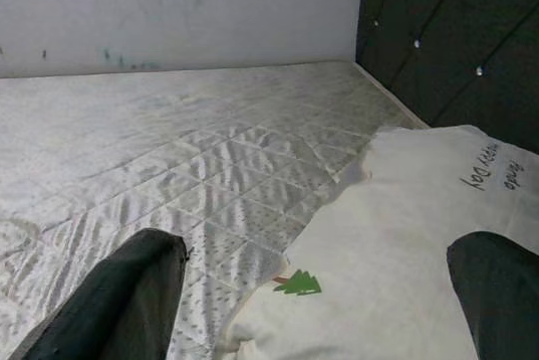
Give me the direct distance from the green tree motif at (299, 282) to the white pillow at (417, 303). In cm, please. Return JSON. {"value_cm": 11.5}
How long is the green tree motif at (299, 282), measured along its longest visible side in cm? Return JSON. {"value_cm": 4.7}
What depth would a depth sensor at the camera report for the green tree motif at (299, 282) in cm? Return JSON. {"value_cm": 41.5}
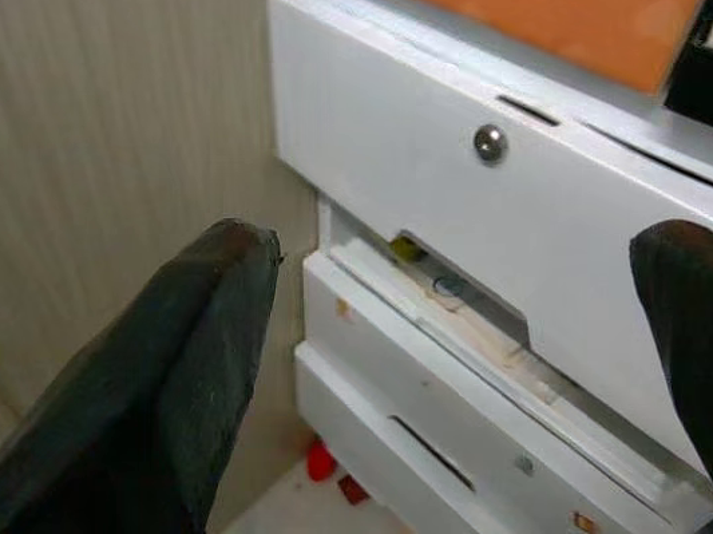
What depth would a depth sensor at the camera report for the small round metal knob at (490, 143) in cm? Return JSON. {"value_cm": 27.8}
